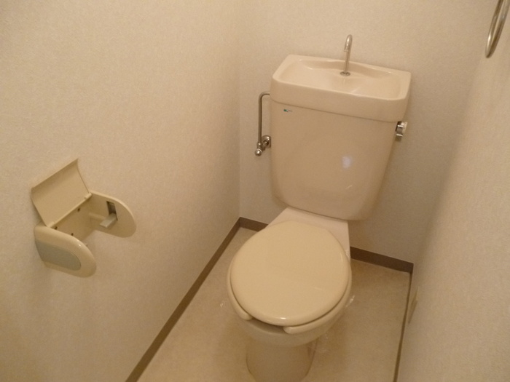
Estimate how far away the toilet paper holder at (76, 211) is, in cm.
87.8
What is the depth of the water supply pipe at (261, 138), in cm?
159.4
